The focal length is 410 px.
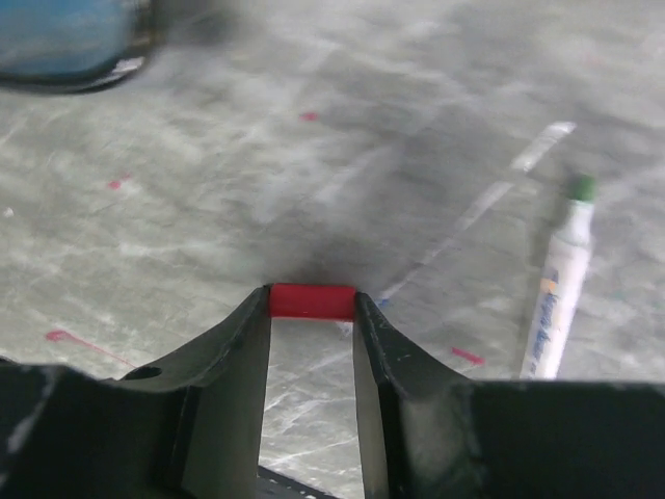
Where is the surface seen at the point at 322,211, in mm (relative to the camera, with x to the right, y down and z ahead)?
(-3, -13, 133)

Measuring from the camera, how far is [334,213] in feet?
0.44

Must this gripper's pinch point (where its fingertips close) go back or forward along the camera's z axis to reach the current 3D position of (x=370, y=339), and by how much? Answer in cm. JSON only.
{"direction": "back", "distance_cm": 5.2}

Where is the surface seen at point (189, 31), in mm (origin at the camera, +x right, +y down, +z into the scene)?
(-37, -57, 105)

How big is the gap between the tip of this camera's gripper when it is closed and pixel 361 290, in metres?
0.02

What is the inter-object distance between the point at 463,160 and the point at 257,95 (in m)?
0.06

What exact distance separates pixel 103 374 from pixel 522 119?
0.643 feet

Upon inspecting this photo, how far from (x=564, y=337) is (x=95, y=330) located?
0.18 meters

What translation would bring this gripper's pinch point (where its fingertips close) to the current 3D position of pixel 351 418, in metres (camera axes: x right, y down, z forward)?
(0.016, 0.062, 0.044)

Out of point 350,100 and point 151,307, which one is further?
point 151,307

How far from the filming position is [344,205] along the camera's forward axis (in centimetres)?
13.1

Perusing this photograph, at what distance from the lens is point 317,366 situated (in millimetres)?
174

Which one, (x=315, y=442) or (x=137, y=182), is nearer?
(x=137, y=182)

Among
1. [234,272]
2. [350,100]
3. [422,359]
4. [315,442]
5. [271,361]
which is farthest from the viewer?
[315,442]

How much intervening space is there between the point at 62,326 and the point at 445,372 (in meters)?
0.16

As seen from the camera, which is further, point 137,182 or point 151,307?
point 151,307

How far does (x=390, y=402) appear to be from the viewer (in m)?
0.06

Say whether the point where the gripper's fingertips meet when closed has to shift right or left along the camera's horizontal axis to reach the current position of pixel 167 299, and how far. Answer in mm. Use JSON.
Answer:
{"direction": "left", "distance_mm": 57}

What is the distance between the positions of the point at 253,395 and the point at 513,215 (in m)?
0.10

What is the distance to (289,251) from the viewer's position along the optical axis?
0.465 feet

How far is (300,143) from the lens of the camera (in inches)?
4.74

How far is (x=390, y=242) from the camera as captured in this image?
0.14 metres

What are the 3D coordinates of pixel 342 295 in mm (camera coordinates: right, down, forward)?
(4, 15, 143)

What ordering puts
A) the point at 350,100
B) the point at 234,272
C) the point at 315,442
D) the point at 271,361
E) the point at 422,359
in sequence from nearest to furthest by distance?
the point at 422,359
the point at 350,100
the point at 234,272
the point at 271,361
the point at 315,442

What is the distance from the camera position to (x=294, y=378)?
7.06 inches

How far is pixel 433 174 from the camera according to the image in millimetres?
124

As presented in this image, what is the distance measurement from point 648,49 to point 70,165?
0.17 meters
